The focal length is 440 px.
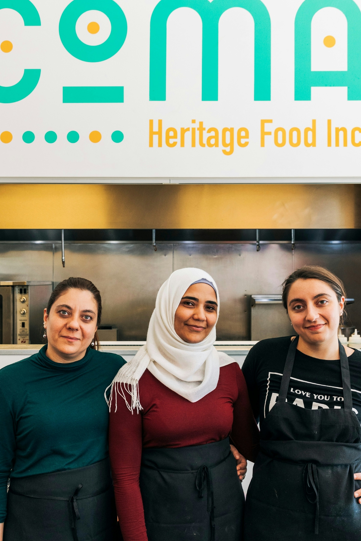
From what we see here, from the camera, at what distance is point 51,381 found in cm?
127

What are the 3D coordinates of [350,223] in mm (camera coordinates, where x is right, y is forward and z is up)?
(1483, 3791, 405)

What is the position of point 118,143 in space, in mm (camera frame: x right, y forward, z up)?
(-280, 2059, 575)

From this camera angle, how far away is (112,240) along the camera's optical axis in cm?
446

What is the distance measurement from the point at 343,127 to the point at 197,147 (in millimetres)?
671

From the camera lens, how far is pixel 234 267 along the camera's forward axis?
14.7 feet

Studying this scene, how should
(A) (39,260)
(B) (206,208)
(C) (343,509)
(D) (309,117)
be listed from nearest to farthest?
(C) (343,509) < (D) (309,117) < (B) (206,208) < (A) (39,260)

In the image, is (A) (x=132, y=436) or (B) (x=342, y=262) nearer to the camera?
(A) (x=132, y=436)

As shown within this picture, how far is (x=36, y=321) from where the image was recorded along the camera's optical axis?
4.36 metres

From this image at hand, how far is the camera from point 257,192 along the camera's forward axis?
150 inches

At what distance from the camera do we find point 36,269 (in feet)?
15.4

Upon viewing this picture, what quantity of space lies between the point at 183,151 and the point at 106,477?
1.40 meters

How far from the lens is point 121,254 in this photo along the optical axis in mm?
4600

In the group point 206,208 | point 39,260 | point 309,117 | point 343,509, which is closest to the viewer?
point 343,509

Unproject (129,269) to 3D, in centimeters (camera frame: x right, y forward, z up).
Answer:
(-52, 458, 0)

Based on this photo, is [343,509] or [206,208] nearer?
[343,509]

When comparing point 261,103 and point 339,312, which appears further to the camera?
point 261,103

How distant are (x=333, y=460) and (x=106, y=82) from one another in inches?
71.6

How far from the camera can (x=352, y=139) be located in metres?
2.01

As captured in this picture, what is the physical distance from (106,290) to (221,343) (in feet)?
6.43

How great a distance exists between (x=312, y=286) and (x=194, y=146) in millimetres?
1018

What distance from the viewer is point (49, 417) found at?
1.21 meters

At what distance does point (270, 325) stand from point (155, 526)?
321cm
